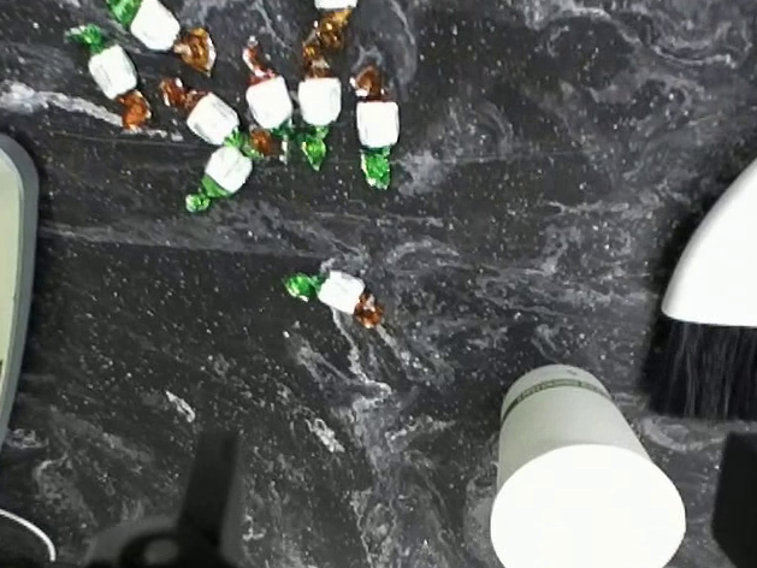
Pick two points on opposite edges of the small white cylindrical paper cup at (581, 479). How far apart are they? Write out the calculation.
Actual size ≈ 8.4 cm
Edges: (491, 545), (638, 439)
Size in the image = √((638 - 491)² + (545 - 439)²) = 181 px
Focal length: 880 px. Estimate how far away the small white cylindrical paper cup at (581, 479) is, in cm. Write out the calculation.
Depth = focal length · actual size / size in the image = 880 · 8.4 / 181 = 40.8 cm
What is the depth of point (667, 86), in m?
0.432
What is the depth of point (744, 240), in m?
0.447
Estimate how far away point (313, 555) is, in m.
0.571
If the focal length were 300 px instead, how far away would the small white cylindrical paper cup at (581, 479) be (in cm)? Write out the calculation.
Depth = focal length · actual size / size in the image = 300 · 8.4 / 181 = 13.9 cm
